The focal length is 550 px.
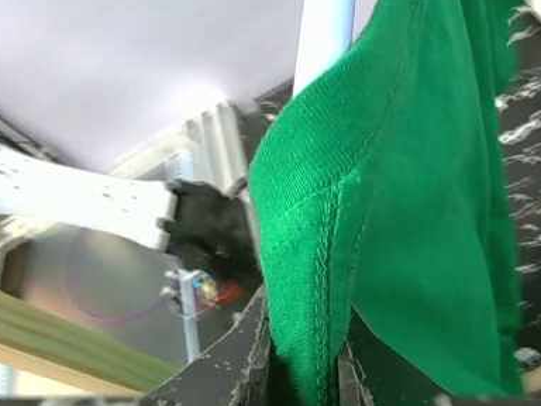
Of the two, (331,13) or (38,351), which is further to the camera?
(38,351)

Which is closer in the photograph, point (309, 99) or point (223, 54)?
point (309, 99)

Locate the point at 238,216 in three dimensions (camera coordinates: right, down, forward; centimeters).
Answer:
(-4.1, 1.8, 75.0)

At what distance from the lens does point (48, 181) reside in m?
0.591

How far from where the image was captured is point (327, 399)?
0.306ft

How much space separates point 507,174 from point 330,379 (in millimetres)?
577

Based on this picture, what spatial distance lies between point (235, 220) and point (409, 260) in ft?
1.962

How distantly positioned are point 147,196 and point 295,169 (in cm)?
52.8

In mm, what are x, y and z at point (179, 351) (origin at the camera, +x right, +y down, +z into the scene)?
(-114, 189, 704)

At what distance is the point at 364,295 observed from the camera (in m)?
0.130

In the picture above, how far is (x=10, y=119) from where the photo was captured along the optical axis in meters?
0.874

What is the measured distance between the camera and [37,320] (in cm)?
22.9

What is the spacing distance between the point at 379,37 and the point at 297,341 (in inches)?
2.55

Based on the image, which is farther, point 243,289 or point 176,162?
point 176,162

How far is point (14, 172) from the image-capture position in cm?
58.3

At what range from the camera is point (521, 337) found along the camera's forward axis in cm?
51.0

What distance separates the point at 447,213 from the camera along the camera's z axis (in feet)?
0.523
